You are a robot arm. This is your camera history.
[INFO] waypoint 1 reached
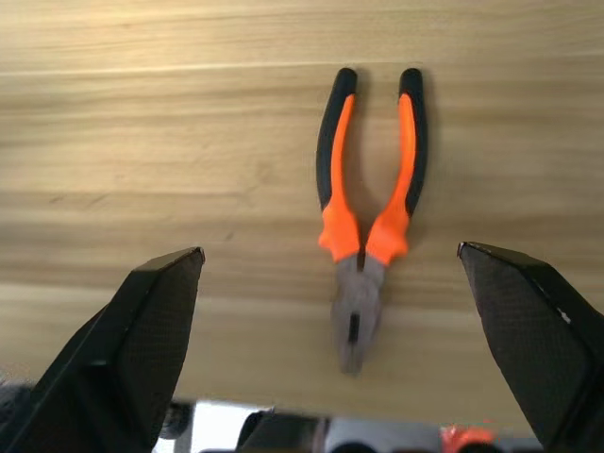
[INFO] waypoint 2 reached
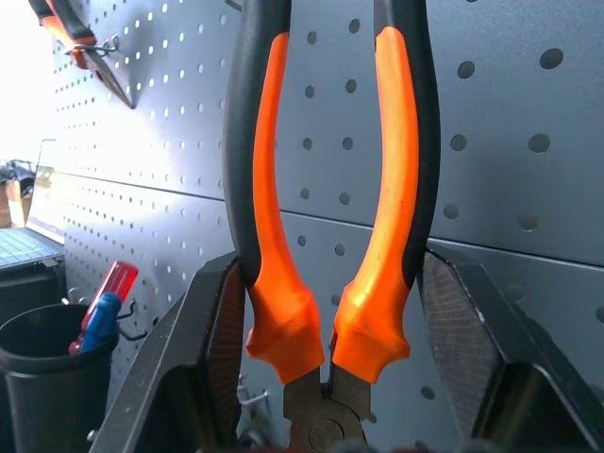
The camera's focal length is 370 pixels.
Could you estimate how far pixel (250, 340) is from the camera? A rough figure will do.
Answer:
roughly 9 cm
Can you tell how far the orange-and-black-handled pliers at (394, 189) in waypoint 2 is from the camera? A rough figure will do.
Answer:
roughly 8 cm
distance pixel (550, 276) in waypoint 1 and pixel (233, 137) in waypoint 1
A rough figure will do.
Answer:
roughly 18 cm
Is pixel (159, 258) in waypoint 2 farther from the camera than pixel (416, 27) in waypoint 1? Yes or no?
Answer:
yes
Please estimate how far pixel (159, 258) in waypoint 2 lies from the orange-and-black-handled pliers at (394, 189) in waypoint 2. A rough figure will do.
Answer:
roughly 26 cm
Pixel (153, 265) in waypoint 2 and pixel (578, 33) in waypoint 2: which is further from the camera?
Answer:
pixel (153, 265) in waypoint 2
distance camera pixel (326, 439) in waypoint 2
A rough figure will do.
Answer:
roughly 9 cm
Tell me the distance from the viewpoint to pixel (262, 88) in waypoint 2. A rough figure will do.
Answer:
roughly 8 cm
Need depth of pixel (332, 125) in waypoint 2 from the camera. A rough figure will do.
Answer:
roughly 17 cm
